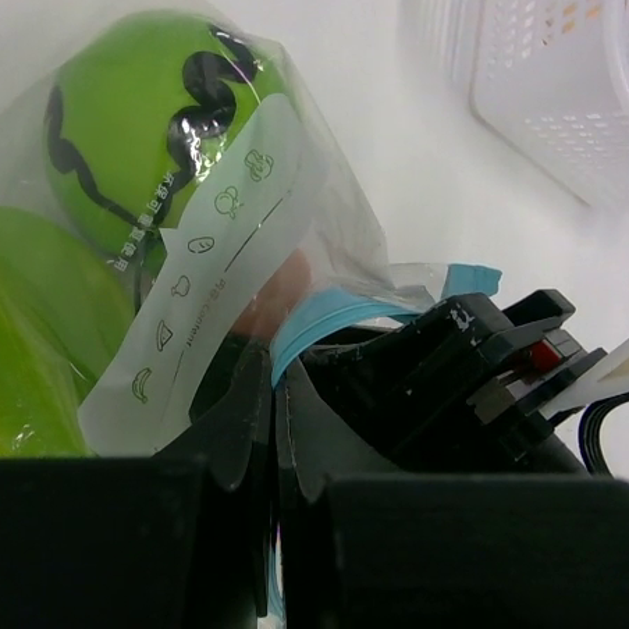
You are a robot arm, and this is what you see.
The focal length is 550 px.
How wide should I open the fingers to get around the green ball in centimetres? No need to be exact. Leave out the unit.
7
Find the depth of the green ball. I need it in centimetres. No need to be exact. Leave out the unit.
14
